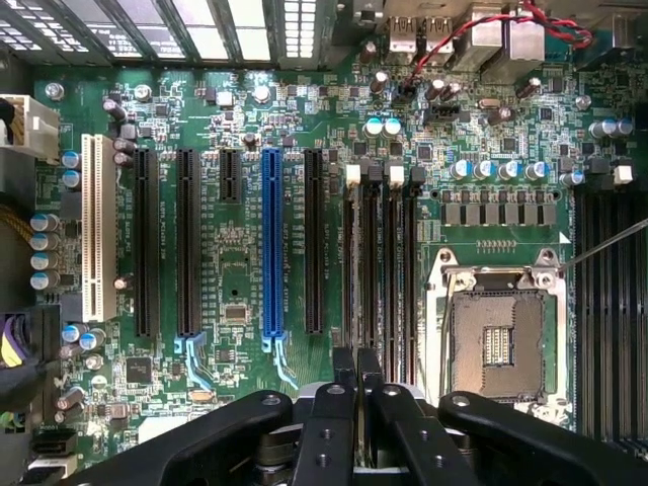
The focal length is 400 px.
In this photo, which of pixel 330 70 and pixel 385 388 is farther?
pixel 330 70

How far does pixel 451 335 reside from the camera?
206 millimetres

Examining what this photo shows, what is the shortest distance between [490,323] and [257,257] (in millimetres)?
125

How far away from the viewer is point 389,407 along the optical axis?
0.102 m

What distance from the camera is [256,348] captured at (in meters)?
0.201

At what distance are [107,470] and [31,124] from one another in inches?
6.41

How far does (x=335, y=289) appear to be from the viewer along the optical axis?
0.665ft

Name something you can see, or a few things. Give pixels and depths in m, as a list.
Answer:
- white latches (353, 175): 0.185 m
- motherboard (234, 263): 0.200 m
- bare CPU socket (501, 339): 0.207 m

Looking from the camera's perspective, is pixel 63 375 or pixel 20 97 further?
pixel 63 375

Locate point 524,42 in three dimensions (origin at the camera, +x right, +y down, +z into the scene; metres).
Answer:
(0.092, -0.094, 0.180)

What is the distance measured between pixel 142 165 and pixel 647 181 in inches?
9.77

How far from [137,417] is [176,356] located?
0.036 meters

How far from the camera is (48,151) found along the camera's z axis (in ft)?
0.606

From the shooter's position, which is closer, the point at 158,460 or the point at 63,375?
the point at 158,460

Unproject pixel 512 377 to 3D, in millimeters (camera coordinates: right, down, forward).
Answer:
(99, 68, 207)

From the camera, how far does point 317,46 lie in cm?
17.9

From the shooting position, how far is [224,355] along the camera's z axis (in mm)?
198

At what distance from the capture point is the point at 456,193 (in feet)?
0.681
